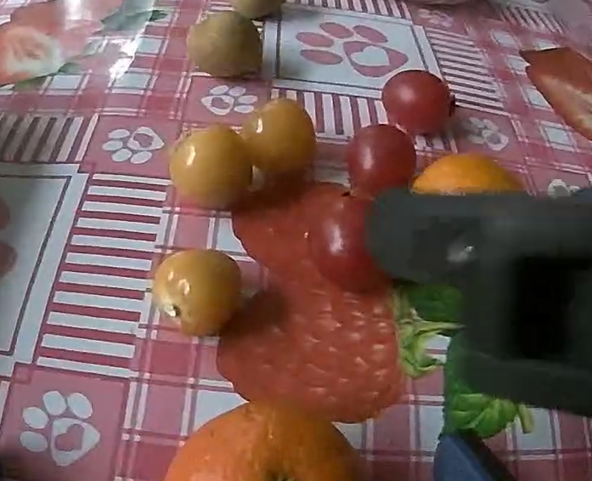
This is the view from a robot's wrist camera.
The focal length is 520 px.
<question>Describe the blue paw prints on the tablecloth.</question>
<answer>The paw prints on the tablecloth aren't blue; they are white or pinkish-red.</answer>
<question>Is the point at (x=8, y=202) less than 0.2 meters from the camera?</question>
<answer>Yep</answer>
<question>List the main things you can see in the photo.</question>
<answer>Small red, yellow and brownish-green round fruits, orange fruits, patterned tablecloth, dark gripper</answer>
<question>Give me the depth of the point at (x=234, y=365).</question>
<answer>Its depth is about 0.12 meters.</answer>
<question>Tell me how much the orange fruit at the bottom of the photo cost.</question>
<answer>Can't tell its price from the photo</answer>
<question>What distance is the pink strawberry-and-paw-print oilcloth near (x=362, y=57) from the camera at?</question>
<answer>The camera is 0.21 meters from the pink strawberry-and-paw-print oilcloth near (x=362, y=57).</answer>
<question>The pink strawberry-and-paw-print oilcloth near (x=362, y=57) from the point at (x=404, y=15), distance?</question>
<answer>It's about 0.05 meters.</answer>
